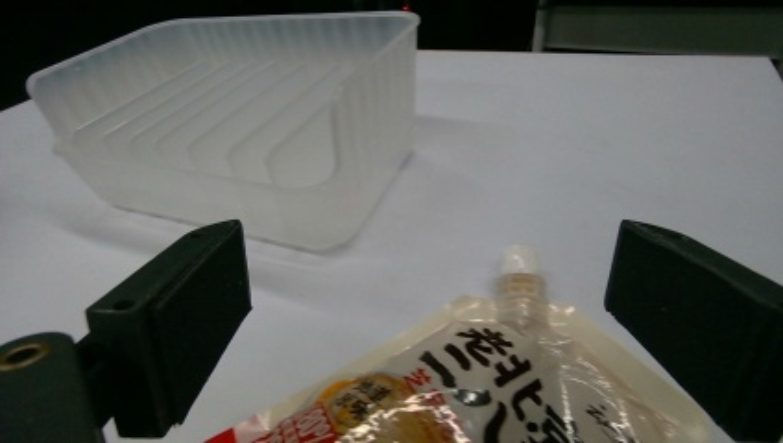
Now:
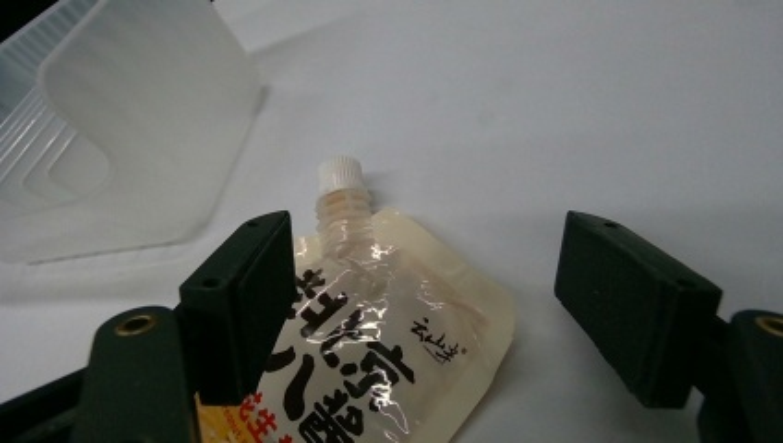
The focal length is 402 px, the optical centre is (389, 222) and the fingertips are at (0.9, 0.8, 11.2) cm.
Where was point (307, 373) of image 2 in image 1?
[501, 418]
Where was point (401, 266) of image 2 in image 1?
[576, 356]
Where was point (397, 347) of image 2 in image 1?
[572, 422]
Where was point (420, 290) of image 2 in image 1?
[595, 380]
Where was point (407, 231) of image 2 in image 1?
[583, 328]
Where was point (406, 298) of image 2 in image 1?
[580, 384]
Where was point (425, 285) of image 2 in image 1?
[599, 377]
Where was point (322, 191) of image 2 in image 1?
[510, 268]
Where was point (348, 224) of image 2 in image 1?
[530, 303]
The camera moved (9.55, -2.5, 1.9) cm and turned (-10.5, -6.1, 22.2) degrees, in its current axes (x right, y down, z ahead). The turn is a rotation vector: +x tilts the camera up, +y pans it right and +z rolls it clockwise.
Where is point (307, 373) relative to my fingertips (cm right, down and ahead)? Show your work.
In image 1: (501, 418)
Lens distortion: small
Corrected for the turn = (501, 418) rotated by (10.5, 6.1, -22.2) degrees = (592, 279)
Disparity in x = 592 − 307 = 285 px
Pixels from centre = 592 − 389 = 203 px
Depth = (focal length × move right − pixels from centre × move ahead) ÷ disparity = (402 × 9.55 − 203 × 1.9) ÷ 285 = (3839.1 − 385.7) ÷ 285 = 3453.4 ÷ 285 = 12.1 cm
Right of the camera = (x − centre x) × depth ÷ focal length = (307 − 389) × 12.1 ÷ 402 = -2.5 cm
Down from the camera = (y − centre y) × depth ÷ focal length = (373 − 222) × 12.1 ÷ 402 = 4.5 cm
From the fingertips = (right, down, depth) − fingertips = (-2.5, 4.5, 12.1) − (0.9, 0.8, 11.2) = (-3.4, 3.7, 0.9) cm
Between the fingers? no
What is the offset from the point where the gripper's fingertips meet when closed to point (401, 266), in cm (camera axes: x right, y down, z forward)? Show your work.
In image 1: (576, 356)
Lens distortion: small
Corrected for the turn = (576, 356) rotated by (10.5, 6.1, -22.2) degrees = (649, 195)
Disparity in x = 649 − 401 = 248 px
Pixels from centre = 649 − 389 = 260 px
Depth = (focal length × move right − pixels from centre × move ahead) ÷ disparity = (402 × 9.55 − 260 × 1.9) ÷ 248 = (3839.1 − 494) ÷ 248 = 3345.1 ÷ 248 = 13.5 cm
Right of the camera = (x − centre x) × depth ÷ focal length = (401 − 389) × 13.5 ÷ 402 = 0.4 cm
Down from the camera = (y − centre y) × depth ÷ focal length = (266 − 222) × 13.5 ÷ 402 = 1.5 cm
From the fingertips = (right, down, depth) − fingertips = (0.4, 1.5, 13.5) − (0.9, 0.8, 11.2) = (-0.5, 0.7, 2.3) cm
Between the fingers? no
